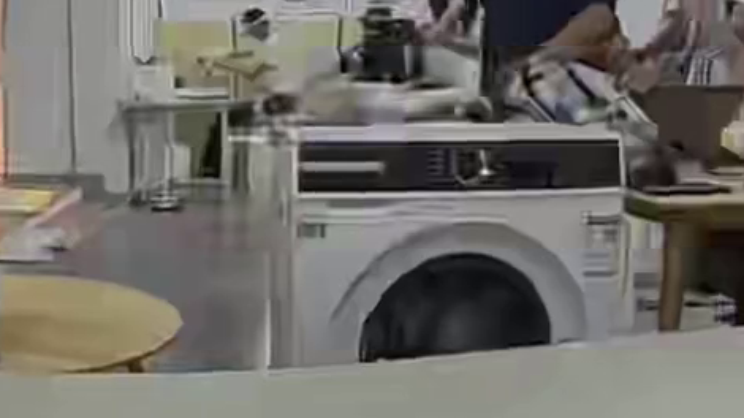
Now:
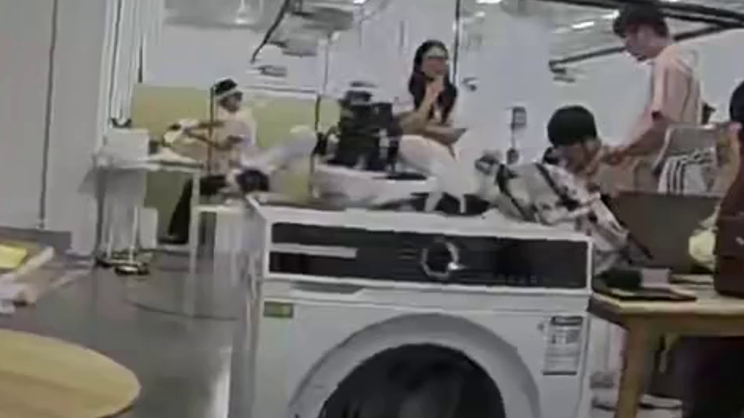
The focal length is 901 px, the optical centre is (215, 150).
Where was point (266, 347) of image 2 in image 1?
[302, 268]
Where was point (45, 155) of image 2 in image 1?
[70, 99]
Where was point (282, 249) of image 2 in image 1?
[310, 168]
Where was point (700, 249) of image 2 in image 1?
[733, 140]
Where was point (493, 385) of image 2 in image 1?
[534, 290]
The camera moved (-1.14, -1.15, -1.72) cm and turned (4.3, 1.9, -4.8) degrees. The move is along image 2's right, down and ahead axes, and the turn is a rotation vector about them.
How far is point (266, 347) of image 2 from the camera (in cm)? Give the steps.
In image 1: (302, 268)
Lens distortion: small
Without the rotation = (302, 268) rotated by (-4.3, -1.9, 4.8) degrees = (260, 343)
Disparity in x = 260 - 266 = -6 px, too small to triangulate
Estimated depth ~ 147.1 cm
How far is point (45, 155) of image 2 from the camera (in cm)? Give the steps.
In image 1: (70, 99)
Lens distortion: small
Without the rotation = (70, 99) rotated by (-4.3, -1.9, 4.8) degrees = (41, 153)
Disparity in x = 41 - 45 = -4 px, too small to triangulate
Estimated depth ~ 634.7 cm
